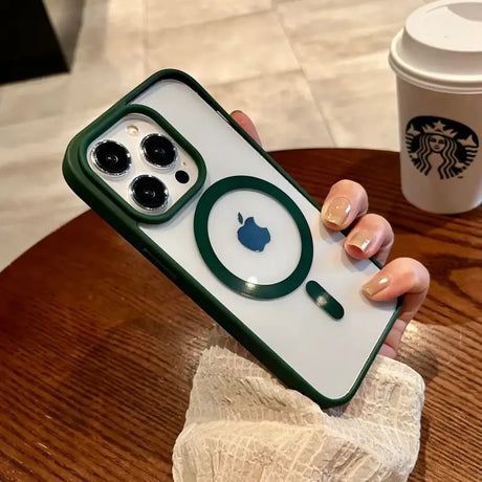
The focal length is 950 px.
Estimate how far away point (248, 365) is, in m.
0.390
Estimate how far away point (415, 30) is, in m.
0.481
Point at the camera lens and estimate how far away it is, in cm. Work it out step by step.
Pixel: (149, 192)
Endpoints: (132, 182), (167, 202)
Apparent span = √((167 - 132)² + (202 - 182)²) = 40 px
Physical span ≈ 1.6 cm
Depth = focal length · physical span / apparent span = 950 · 1.6 / 40 = 38.0 cm
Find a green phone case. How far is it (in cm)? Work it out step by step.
Pixel: (157, 255)
Endpoints: (97, 119), (330, 406)
Apparent span = √((330 - 97)² + (406 - 119)²) = 370 px
Physical span ≈ 14.3 cm
Depth = focal length · physical span / apparent span = 950 · 14.3 / 370 = 36.7 cm
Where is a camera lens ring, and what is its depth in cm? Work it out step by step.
Pixel: (101, 162)
Endpoints: (92, 149), (130, 167)
Apparent span = √((130 - 92)² + (167 - 149)²) = 42 px
Physical span ≈ 1.6 cm
Depth = focal length · physical span / apparent span = 950 · 1.6 / 42 = 36.2 cm
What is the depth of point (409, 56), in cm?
48.4
